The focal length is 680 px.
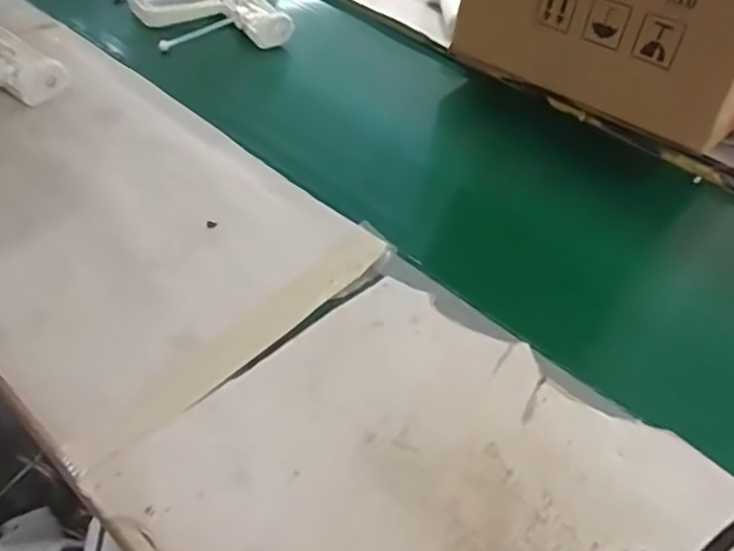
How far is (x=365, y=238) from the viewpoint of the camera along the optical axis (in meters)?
0.67

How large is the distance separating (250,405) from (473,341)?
199 millimetres

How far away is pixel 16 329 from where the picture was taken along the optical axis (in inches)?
22.51

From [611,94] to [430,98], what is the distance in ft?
0.93

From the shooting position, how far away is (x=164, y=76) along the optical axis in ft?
3.15

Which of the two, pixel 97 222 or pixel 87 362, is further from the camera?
pixel 97 222

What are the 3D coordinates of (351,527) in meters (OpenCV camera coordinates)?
(-0.011, 0.176, 0.488)

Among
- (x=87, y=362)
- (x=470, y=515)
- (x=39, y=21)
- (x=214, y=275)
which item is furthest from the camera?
(x=39, y=21)

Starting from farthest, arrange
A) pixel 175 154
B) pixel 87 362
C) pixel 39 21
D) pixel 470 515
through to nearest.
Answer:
1. pixel 39 21
2. pixel 175 154
3. pixel 87 362
4. pixel 470 515

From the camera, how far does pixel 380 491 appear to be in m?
0.51

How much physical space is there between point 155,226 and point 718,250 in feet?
2.43

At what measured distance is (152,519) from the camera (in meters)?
0.48

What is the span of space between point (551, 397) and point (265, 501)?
0.24 m

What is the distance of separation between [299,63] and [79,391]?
2.036 ft

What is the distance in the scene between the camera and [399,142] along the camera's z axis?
1.01 m

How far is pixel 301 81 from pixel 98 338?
555mm

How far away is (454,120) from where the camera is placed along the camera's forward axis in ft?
3.26

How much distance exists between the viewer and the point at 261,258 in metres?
0.66

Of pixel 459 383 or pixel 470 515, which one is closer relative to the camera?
pixel 470 515

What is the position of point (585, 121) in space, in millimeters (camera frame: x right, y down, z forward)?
(298, -210, 916)

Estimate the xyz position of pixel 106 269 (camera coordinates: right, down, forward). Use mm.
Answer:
(-239, -5, 623)

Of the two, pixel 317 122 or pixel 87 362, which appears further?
pixel 317 122

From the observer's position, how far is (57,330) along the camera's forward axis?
22.65 inches
